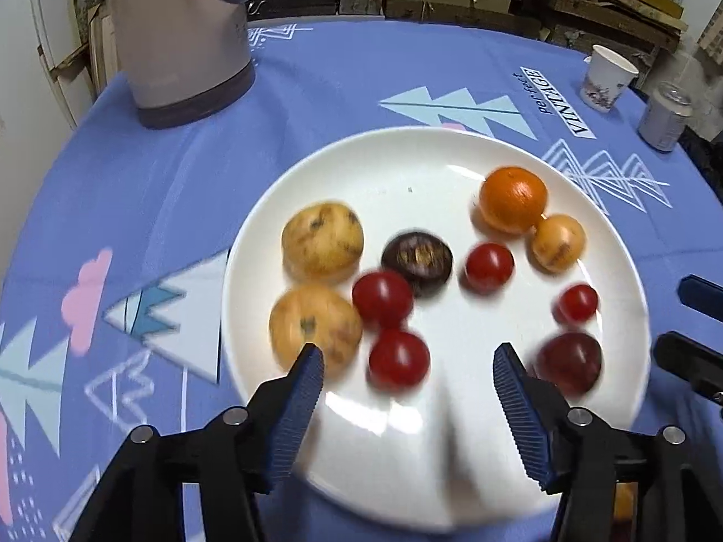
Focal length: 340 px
Q: With a depth crop keeping only points farther than some threshold, which of the red tomato near (381, 294) or the paper cup could be kept while the other is removed?
A: the paper cup
Q: Were the paper cup and the red tomato near (381, 294) swapped, would the camera then see the red tomato near (381, 294) to the right or left of the paper cup?
A: right
Q: Which side of the red tomato near (381, 294), right or left as the camera sees it, would you poke so that it slides closer to the paper cup?
A: left
Q: A time-of-flight sensor at the camera times light round trips. Which gives the longer round trip: the paper cup or the red tomato near (381, 294)?
A: the paper cup
